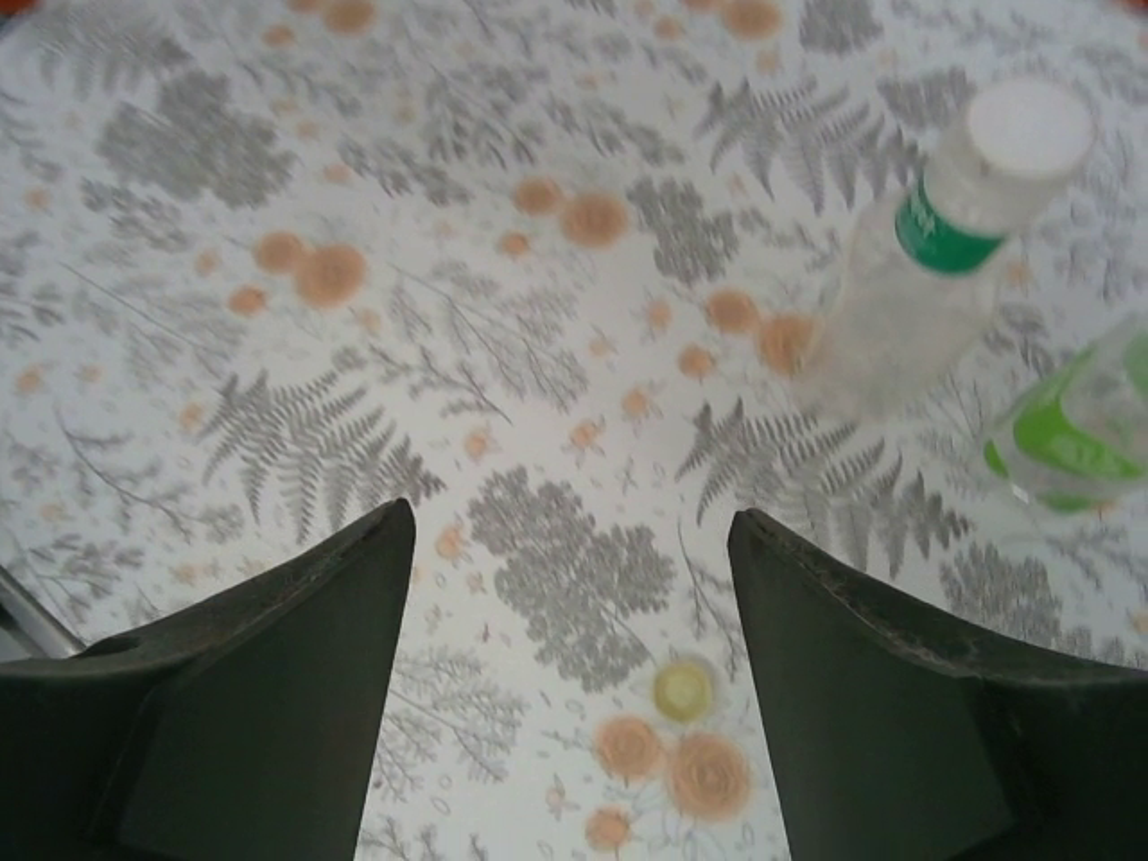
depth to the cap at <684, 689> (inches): 14.1
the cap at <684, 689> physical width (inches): 1.2
